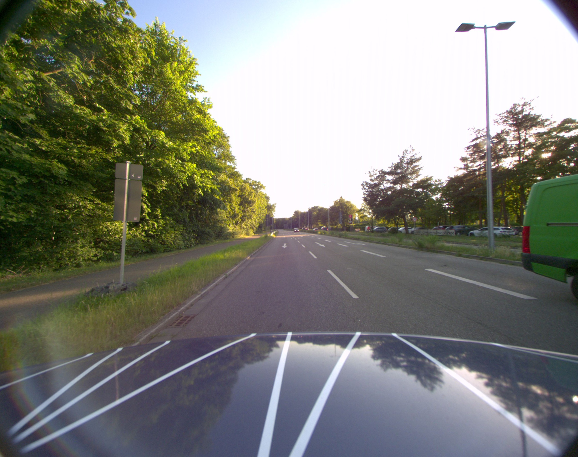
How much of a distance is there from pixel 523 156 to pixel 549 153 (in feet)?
7.62

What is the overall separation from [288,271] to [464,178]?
50124mm

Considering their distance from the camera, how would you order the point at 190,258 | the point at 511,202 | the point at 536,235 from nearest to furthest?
the point at 536,235 → the point at 511,202 → the point at 190,258

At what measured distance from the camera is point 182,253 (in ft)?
41.9

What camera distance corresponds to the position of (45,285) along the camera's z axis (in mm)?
5483

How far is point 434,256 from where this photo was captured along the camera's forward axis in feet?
33.7

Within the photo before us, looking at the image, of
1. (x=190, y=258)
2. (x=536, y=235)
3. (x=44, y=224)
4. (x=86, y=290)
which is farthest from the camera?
(x=190, y=258)

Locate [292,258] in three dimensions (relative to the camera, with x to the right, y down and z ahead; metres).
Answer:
(0.10, 1.52, 11.31)

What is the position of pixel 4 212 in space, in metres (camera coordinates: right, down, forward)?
(-7.84, -0.49, 5.56)

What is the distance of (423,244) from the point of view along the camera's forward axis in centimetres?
1140

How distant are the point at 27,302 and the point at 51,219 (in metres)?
3.35

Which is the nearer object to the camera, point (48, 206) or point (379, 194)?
point (48, 206)

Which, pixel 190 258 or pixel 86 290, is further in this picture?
pixel 190 258

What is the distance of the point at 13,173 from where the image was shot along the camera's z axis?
240 inches

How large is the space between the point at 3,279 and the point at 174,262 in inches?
184

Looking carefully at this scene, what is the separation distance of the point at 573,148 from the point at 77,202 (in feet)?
157

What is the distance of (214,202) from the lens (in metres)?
16.0

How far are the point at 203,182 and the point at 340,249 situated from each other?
10027mm

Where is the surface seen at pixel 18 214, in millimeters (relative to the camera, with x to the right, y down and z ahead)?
(-8170, -496, 6108)

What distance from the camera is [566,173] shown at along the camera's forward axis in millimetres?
25818

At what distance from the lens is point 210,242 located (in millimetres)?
19694

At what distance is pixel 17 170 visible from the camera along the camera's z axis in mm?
5819

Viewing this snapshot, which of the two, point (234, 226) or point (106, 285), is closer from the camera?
point (106, 285)
